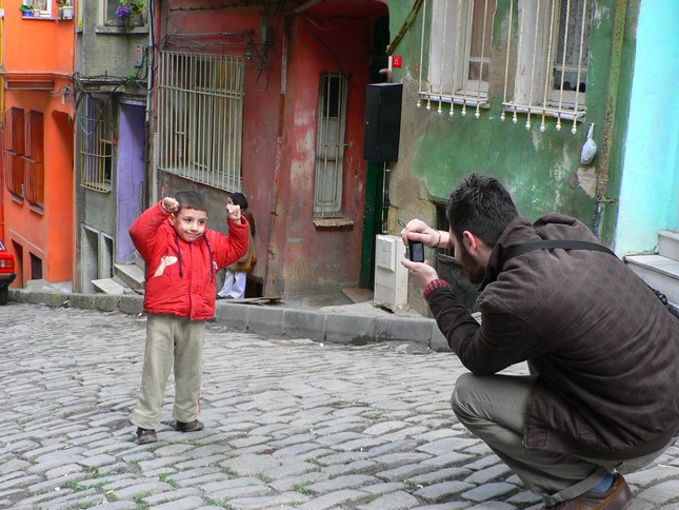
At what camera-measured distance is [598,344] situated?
384 cm

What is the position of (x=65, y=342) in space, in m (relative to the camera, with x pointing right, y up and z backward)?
(-3.13, -1.01, -11.50)

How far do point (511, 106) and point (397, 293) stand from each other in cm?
267

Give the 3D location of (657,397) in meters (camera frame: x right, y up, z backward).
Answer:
(1.24, -0.56, -3.89)

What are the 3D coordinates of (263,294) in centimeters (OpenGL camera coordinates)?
(-110, -58, -1458)

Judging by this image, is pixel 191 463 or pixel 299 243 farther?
pixel 299 243

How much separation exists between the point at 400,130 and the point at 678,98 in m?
3.66

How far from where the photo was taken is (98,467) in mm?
5701

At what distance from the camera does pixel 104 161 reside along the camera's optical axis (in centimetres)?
2144

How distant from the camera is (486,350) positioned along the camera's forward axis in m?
4.05

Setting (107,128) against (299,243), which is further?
(107,128)

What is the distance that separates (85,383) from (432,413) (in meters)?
3.44

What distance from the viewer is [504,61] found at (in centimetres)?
1007

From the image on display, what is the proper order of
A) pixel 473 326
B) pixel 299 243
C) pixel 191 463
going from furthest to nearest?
pixel 299 243 → pixel 191 463 → pixel 473 326

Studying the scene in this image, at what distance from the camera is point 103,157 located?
2130 cm

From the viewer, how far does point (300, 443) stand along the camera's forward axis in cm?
590

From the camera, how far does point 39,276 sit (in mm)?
24954

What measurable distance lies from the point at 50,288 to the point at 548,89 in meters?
16.2

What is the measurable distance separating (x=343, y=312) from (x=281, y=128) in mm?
3624

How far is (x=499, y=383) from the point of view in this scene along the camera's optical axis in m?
4.22

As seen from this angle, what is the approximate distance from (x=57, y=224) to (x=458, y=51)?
15.0 meters

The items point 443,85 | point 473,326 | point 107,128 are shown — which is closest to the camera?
point 473,326
